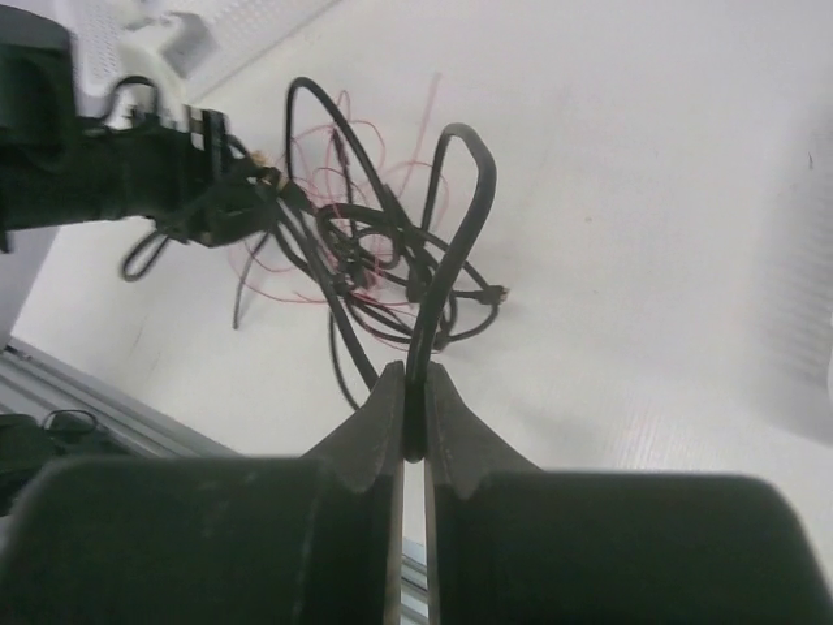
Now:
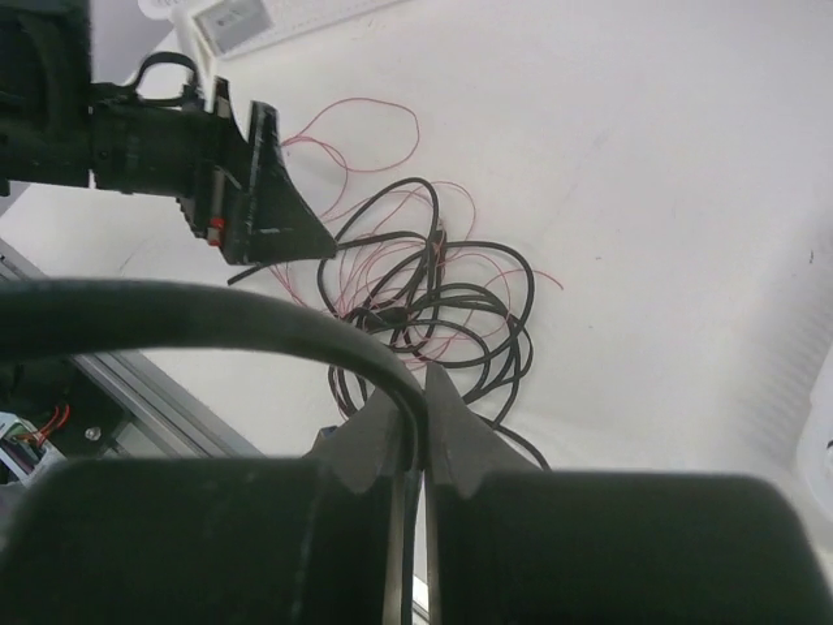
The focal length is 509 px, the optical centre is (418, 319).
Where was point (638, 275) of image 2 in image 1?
[632, 226]
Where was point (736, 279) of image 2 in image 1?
[734, 205]
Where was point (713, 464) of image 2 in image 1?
[751, 402]
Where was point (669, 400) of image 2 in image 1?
[691, 347]
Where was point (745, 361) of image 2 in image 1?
[761, 289]
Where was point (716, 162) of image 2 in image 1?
[688, 86]
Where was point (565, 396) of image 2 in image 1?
[585, 367]
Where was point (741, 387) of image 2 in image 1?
[763, 317]
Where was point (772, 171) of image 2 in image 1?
[750, 80]
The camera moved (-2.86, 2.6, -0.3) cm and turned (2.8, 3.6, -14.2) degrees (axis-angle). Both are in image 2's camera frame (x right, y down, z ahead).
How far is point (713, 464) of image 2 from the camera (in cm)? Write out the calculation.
Match in image 1: (751, 402)
Lens distortion: small
Corrected for the turn = (751, 402) rotated by (-2.8, -3.6, 14.2) degrees = (679, 498)
Parallax in x = 679 - 713 = -34 px
Pixels from centre = 679 - 418 = 261 px
Depth = (focal length × move right - pixels from centre × move ahead) / parallax = (509 × (-2.86) - 261 × (-0.3)) / (-34) = (-1455.74 - (-78.3)) / (-34) = -1377.44 / (-34) = 40.5 cm
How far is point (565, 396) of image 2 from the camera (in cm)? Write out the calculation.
Match in image 1: (585, 367)
Lens distortion: small
Corrected for the turn = (585, 367) rotated by (-2.8, -3.6, 14.2) degrees = (532, 426)
Parallax in x = 532 - 565 = -33 px
Pixels from centre = 532 - 418 = 114 px
Depth = (focal length × move right - pixels from centre × move ahead) / parallax = (509 × (-2.86) - 114 × (-0.3)) / (-33) = (-1455.74 - (-34.2)) / (-33) = -1421.54 / (-33) = 43.1 cm
